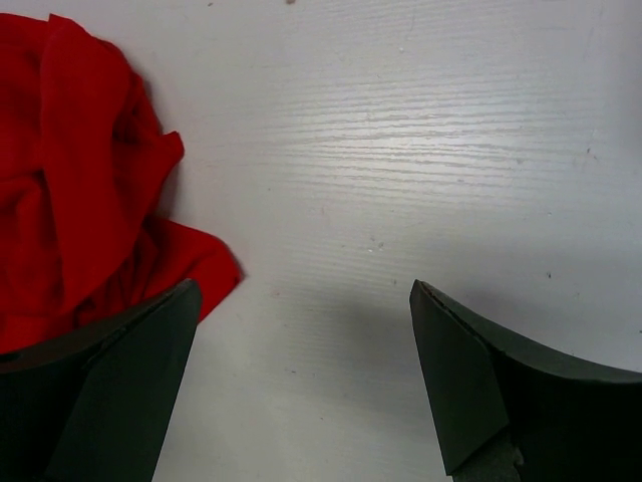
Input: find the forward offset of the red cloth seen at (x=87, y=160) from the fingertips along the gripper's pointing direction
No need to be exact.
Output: 9 centimetres
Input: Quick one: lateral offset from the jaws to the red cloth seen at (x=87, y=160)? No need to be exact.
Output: 13 centimetres left
